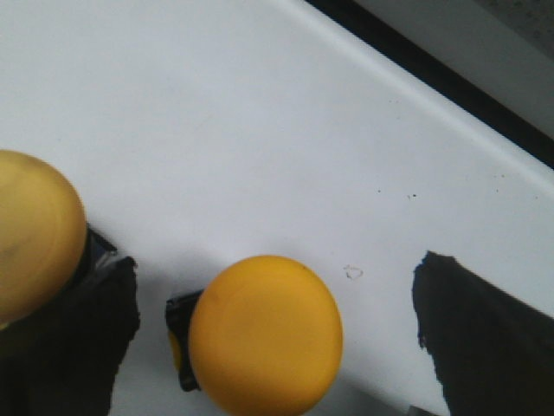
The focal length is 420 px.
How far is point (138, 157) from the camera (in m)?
0.179
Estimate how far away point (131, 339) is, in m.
0.108
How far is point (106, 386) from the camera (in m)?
0.094
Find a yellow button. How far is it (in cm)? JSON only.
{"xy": [266, 333], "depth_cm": 10.2}
